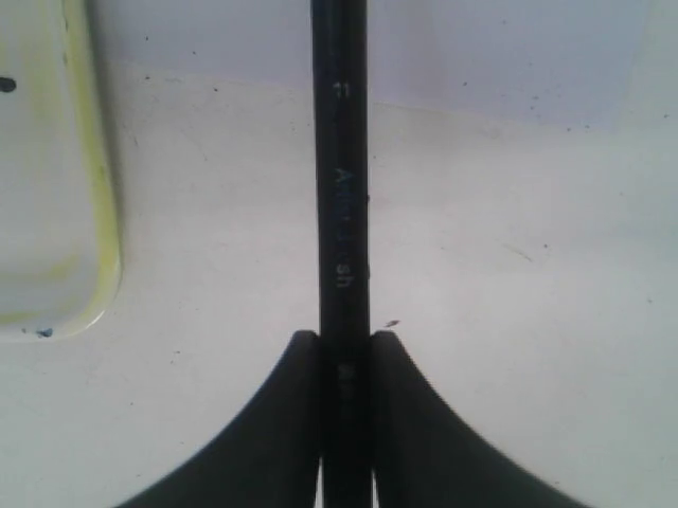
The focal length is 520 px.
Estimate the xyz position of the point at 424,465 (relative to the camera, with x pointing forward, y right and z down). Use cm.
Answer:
(6.8, 1.1, 3.1)

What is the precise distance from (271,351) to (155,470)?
7.2 cm

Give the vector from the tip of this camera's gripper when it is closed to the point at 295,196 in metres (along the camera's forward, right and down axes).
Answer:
(0.055, -0.016, -0.043)

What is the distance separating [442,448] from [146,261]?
0.140 m

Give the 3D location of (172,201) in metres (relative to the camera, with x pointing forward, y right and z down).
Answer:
(0.178, -0.056, -0.010)

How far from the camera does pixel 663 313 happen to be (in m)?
0.181

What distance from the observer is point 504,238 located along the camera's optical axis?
17.6 cm

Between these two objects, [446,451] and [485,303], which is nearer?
[446,451]

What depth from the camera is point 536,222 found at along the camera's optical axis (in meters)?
0.174

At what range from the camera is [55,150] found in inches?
6.78

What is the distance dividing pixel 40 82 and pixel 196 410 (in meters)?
0.127

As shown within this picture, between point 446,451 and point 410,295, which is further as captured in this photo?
point 410,295

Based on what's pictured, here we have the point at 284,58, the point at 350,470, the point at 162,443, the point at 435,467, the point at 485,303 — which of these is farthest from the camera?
the point at 162,443

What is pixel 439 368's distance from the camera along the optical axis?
0.191 m

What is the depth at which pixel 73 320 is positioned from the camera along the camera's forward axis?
0.597ft

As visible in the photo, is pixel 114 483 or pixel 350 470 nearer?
pixel 350 470

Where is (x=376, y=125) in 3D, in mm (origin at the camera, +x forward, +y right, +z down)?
(167, 12, -34)

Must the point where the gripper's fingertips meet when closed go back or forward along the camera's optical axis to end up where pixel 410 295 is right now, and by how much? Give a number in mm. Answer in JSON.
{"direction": "forward", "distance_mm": 64}

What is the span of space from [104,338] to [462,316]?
0.430ft

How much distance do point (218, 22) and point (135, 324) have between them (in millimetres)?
109

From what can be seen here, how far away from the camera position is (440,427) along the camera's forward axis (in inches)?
3.09

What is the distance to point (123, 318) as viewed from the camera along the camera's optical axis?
0.191 m

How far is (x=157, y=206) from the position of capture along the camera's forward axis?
17.8 centimetres

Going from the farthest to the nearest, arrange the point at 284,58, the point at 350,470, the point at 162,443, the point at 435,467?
1. the point at 162,443
2. the point at 284,58
3. the point at 350,470
4. the point at 435,467

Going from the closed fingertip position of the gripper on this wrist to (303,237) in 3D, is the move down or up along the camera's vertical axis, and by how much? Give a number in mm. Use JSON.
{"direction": "up", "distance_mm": 29}

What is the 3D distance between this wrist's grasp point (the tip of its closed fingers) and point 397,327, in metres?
0.071

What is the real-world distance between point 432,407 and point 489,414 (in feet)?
0.411
